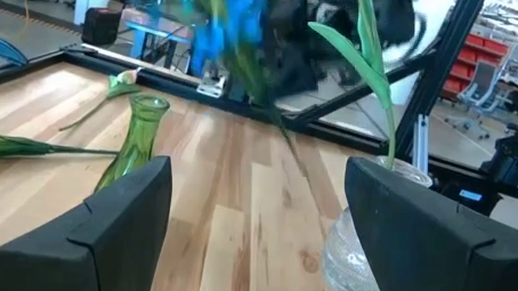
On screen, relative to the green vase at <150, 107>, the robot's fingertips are lower.
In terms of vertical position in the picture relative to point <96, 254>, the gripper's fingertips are further up.
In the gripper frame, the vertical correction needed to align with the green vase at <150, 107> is 2.2 in down.
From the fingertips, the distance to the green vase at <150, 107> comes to 9.6 in.
